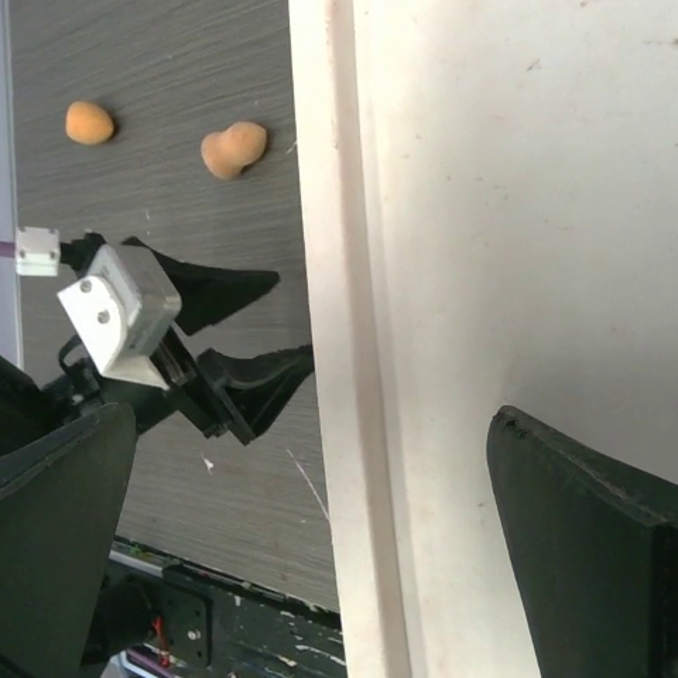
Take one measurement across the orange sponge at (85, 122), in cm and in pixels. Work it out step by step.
True size: about 4.7 cm
Edges: (65, 122), (115, 122)
Size in the image = 115 - 65 = 50 px
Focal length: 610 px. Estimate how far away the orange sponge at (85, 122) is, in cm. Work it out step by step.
Distance from the camera = focal length * true size / size in the image = 610 * 4.7 / 50 = 57.3 cm
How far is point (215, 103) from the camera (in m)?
0.524
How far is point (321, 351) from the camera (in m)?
0.170
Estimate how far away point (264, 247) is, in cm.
50.2
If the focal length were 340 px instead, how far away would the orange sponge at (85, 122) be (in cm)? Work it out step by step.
Distance from the camera = focal length * true size / size in the image = 340 * 4.7 / 50 = 32.0 cm
